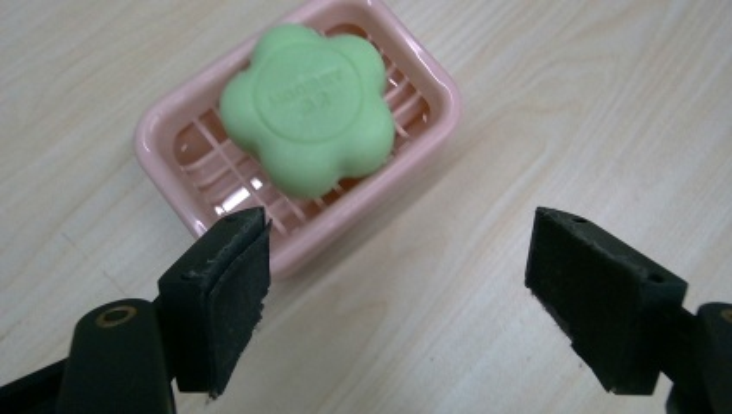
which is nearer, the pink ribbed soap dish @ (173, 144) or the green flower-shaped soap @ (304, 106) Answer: the green flower-shaped soap
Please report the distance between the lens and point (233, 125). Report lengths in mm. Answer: About 132 millimeters.
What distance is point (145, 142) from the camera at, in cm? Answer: Roughly 14.7 centimeters from the viewpoint.
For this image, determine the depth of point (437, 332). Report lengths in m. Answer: Roughly 0.171 meters.
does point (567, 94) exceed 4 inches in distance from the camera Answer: yes
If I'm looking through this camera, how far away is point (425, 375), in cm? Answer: Roughly 16.7 centimeters from the viewpoint.
